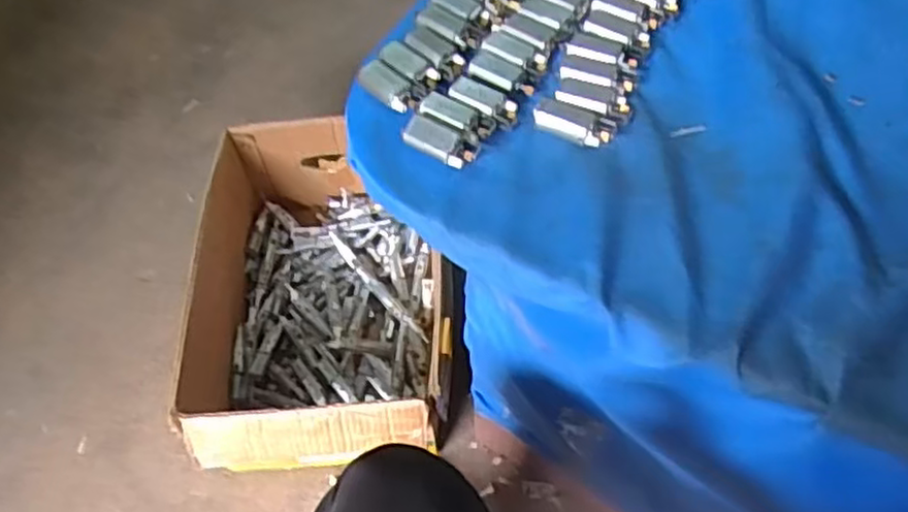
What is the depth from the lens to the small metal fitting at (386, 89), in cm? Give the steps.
Edges: (359, 70), (408, 107)
True size parallel to the image plane ~ 3.8 cm
Apparent size = sqrt((408 - 359)**2 + (107 - 70)**2) = 61 px
Focal length ~ 740 px
Depth = focal length * true size / apparent size = 740 * 3.8 / 61 = 46.1 cm
